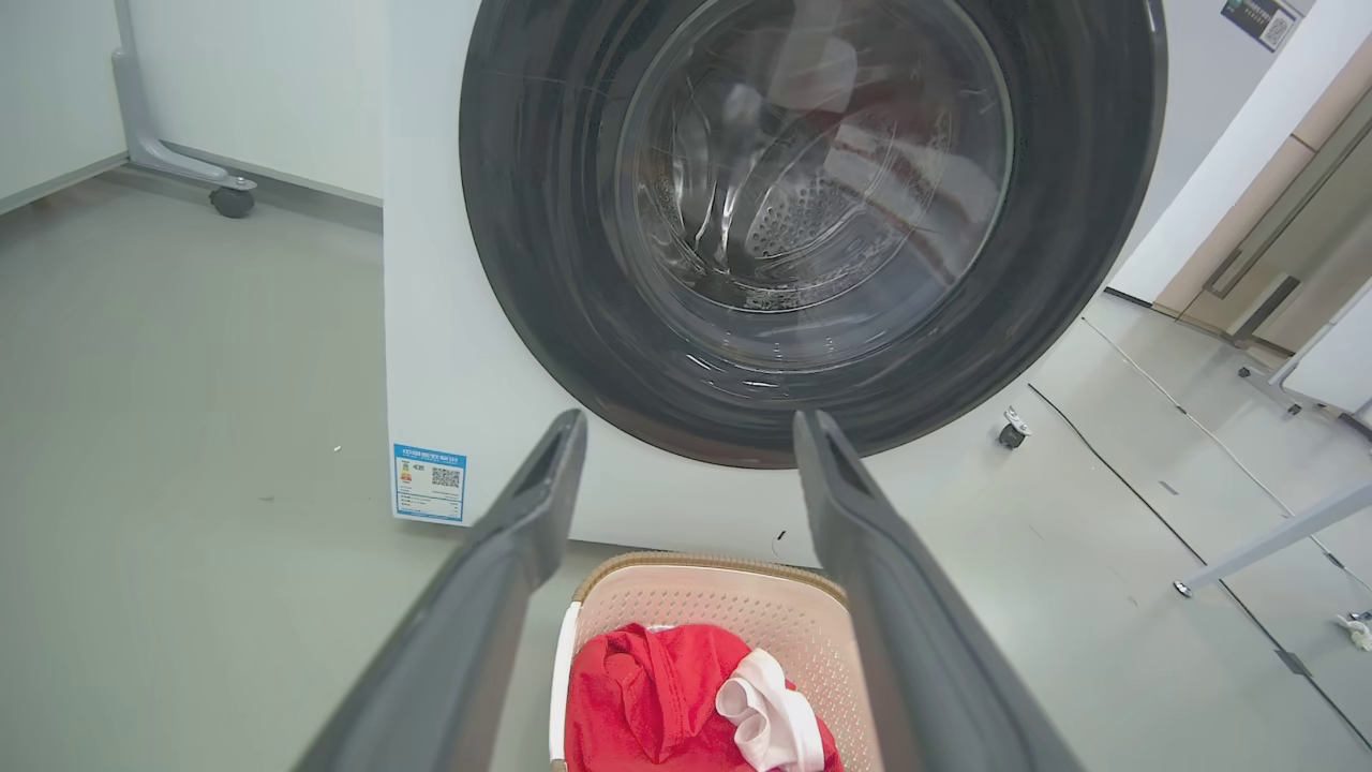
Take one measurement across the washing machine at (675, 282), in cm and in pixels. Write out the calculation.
True size: about 55.1 cm
Edges: (385, 282), (1102, 282)
Size in the image = 1102 - 385 = 717 px
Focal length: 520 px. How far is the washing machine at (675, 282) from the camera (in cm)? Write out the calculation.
Distance = focal length * true size / size in the image = 520 * 55.1 / 717 = 40.0 cm
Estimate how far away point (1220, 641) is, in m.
0.896
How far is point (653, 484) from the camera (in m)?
0.541
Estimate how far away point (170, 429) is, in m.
0.577
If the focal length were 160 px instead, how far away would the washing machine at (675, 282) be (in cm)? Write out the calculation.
Distance = focal length * true size / size in the image = 160 * 55.1 / 717 = 12.3 cm
